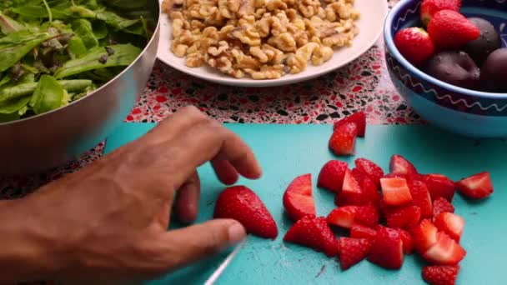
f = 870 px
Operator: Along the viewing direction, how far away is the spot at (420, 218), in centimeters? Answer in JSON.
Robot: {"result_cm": 57}
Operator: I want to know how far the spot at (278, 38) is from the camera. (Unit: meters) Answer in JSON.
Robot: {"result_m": 0.68}
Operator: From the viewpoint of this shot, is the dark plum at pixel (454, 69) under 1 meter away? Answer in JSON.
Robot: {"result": true}
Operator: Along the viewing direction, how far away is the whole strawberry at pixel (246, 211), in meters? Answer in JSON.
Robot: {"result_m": 0.57}
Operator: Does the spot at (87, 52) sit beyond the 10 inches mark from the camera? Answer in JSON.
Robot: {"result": true}
